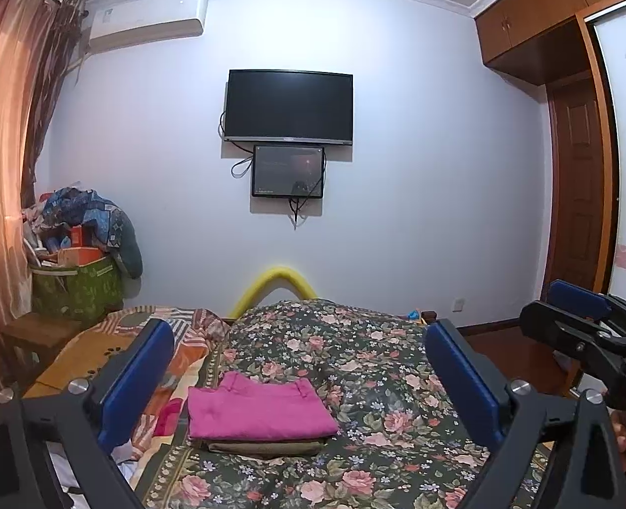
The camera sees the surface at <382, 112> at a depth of 172 centimeters.
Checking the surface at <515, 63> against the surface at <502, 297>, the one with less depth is the surface at <515, 63>.
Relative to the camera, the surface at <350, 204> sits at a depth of 180 centimeters.
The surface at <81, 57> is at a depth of 137 centimeters.
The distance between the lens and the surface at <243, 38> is 152 centimeters.
